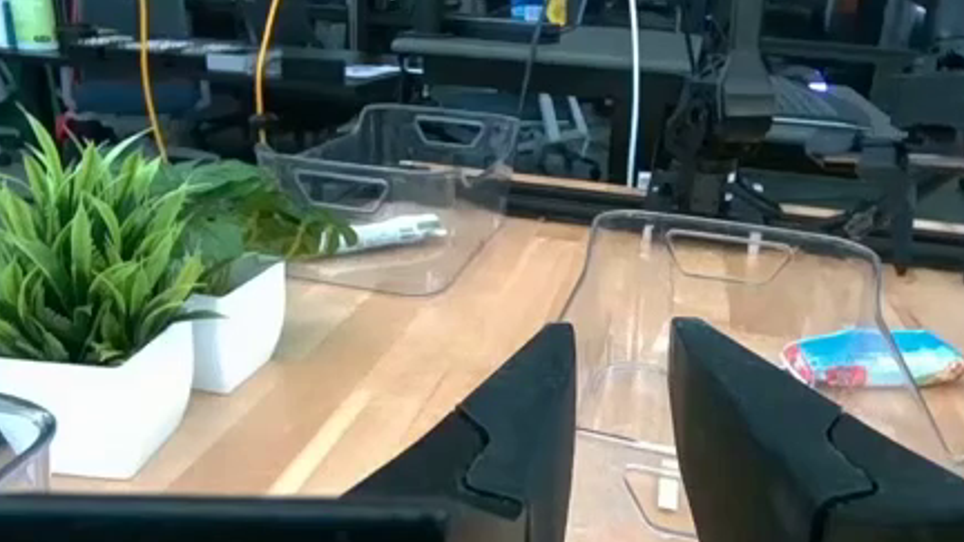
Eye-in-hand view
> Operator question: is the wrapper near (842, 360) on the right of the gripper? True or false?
true
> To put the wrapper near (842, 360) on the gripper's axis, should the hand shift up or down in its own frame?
down
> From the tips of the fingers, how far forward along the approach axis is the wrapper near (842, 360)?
31.3 centimeters
